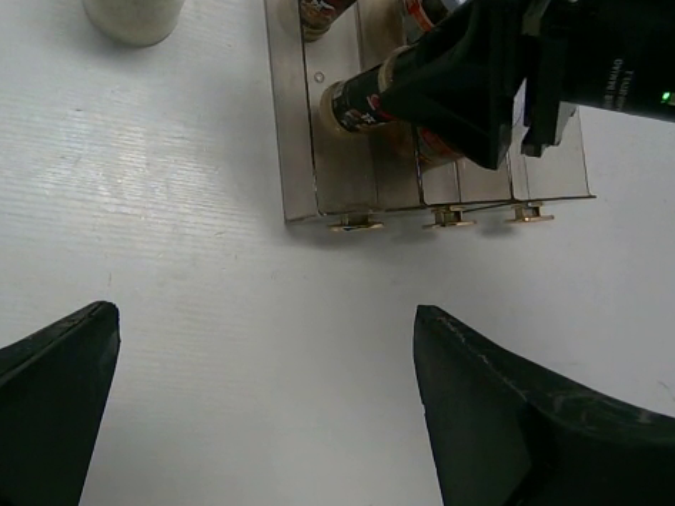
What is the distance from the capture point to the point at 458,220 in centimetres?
43.1

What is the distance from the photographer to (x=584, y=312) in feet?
1.757

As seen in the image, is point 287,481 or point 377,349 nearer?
point 287,481

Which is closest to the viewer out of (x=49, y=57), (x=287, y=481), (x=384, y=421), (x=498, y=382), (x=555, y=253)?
(x=498, y=382)

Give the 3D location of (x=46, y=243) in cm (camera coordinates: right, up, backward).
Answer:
(-18.4, 0.6, -33.8)

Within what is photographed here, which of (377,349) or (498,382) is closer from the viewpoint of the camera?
(498,382)

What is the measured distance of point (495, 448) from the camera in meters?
0.093

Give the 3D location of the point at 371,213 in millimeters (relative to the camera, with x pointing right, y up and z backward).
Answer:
(23, 28, -400)

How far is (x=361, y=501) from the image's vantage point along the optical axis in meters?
0.425

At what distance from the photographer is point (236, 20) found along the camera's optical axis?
402 millimetres

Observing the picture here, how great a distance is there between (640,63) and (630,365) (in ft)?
1.330

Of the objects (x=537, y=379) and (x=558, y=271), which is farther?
(x=558, y=271)

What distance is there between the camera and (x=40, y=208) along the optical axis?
1.107ft

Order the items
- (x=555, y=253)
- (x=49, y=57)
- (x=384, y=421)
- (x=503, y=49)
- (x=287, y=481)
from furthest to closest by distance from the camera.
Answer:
(x=555, y=253) > (x=384, y=421) > (x=287, y=481) > (x=49, y=57) > (x=503, y=49)

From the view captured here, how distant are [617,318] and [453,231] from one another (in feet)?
0.661

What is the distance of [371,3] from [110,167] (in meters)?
0.239

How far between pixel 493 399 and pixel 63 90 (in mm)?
349

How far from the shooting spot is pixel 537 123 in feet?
0.865

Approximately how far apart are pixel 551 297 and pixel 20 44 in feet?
1.526

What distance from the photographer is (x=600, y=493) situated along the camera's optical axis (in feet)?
0.208

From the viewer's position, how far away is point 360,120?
0.358 metres

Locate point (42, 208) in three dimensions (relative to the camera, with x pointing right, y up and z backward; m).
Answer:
(-0.187, 0.028, -0.338)

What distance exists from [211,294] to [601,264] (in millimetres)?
373
